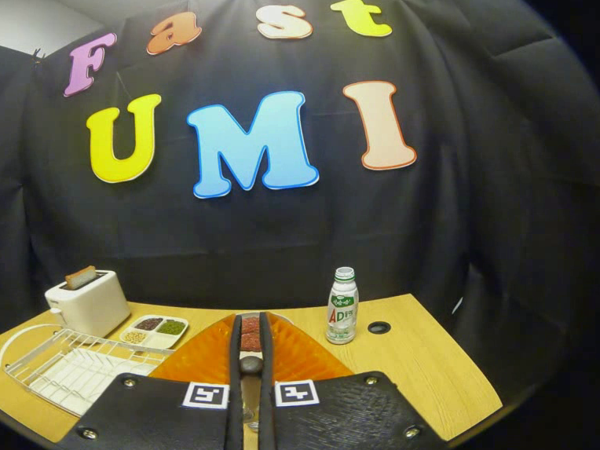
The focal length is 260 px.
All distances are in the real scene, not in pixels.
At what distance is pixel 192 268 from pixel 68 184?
22.46 inches

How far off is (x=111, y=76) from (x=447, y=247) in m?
1.26

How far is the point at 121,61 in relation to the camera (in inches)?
21.86

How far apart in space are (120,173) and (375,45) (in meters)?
0.92

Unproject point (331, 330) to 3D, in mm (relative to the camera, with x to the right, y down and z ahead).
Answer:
(71, 239, 474)

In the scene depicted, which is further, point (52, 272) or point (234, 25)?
point (52, 272)

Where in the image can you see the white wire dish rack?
(78, 371)

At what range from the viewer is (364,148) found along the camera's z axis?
62.7 centimetres

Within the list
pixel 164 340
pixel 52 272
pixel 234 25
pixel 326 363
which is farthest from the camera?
pixel 52 272

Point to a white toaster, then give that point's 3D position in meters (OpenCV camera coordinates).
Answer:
(90,302), at (-0.471, 0.222, 0.425)

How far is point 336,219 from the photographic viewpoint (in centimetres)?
65.2

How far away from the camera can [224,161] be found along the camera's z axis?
2.054 ft

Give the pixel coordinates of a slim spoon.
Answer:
[251,364]

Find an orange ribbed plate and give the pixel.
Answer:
(306, 356)

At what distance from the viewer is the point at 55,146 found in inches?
22.79

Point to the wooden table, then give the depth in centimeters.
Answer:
[424, 367], 35.3 centimeters

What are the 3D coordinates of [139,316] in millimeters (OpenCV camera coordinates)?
(-437, 310, 581)

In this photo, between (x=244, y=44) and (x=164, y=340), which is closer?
(x=164, y=340)

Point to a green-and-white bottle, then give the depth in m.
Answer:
(342,306), 0.448 m

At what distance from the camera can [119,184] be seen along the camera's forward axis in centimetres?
62.1

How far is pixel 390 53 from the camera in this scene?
59.1 centimetres

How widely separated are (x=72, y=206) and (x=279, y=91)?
2.626 ft

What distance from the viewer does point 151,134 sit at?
606 millimetres
